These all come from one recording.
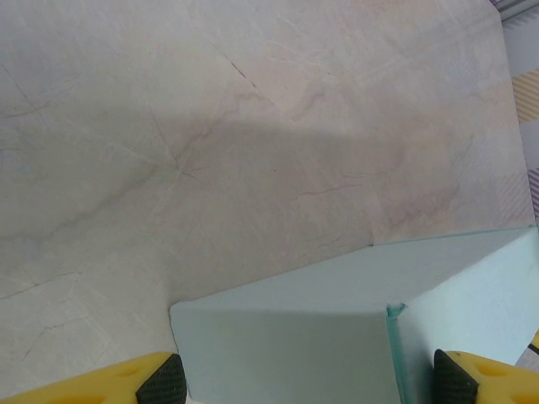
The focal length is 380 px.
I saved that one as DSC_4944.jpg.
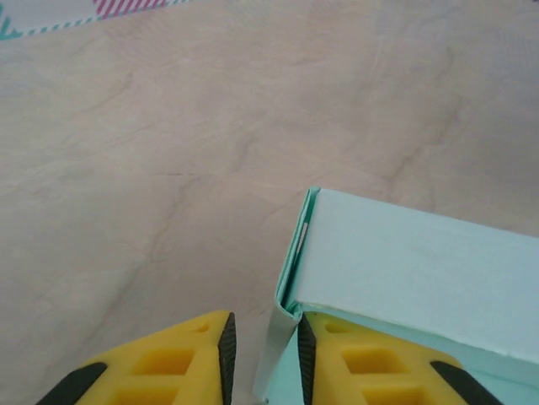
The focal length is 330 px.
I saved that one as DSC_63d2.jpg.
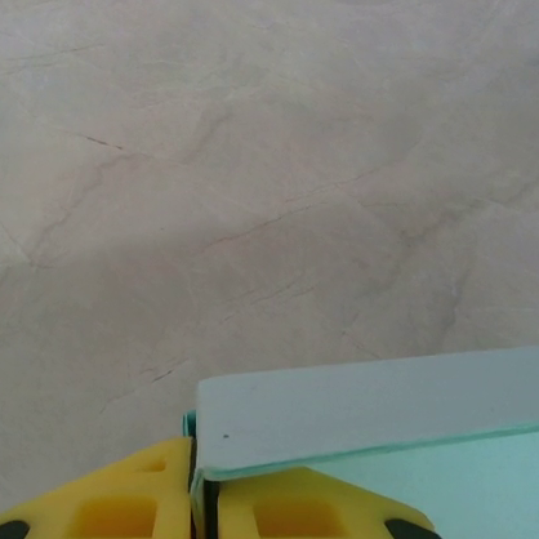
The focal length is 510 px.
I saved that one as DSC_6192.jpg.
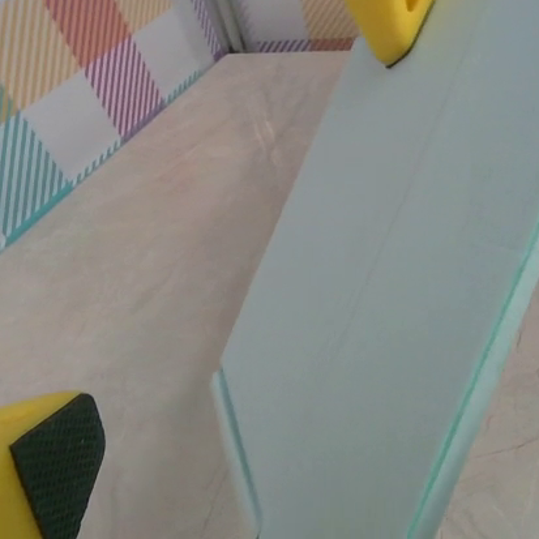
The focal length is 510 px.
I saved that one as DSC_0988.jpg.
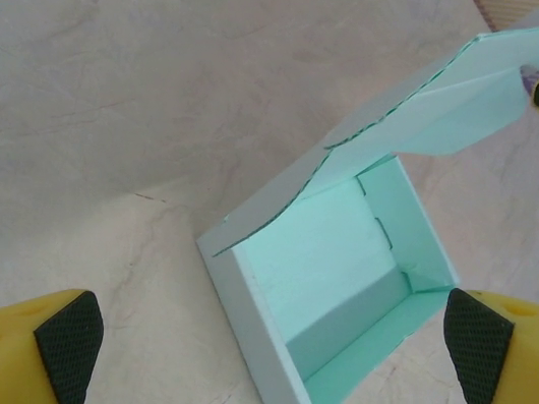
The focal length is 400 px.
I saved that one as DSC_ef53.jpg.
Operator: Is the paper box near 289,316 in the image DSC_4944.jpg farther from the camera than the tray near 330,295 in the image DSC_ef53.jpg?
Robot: no
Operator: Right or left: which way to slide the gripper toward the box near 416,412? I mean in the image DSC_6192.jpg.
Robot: right
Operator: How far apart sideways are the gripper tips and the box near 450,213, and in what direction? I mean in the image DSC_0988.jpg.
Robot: 2.0 centimeters right
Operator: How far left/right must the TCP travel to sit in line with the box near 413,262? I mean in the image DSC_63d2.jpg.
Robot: 3.6 centimeters right
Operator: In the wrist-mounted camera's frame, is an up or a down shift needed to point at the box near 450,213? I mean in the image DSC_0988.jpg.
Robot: up
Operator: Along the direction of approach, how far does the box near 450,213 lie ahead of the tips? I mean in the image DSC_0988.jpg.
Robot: 1.9 centimeters
